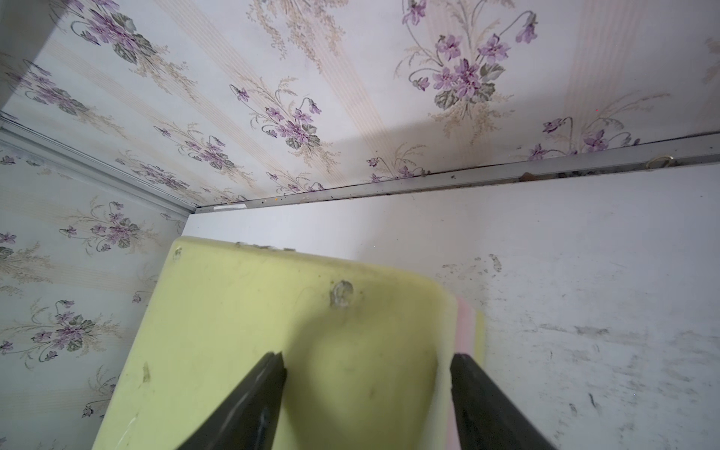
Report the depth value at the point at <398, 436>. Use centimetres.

7.5 centimetres.

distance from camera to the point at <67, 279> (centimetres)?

53.9 centimetres.

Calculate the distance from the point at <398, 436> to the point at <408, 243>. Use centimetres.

27.7 centimetres.

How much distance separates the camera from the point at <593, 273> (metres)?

0.243 metres.

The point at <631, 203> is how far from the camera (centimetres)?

24.8 centimetres.

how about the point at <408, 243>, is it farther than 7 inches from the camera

Yes.

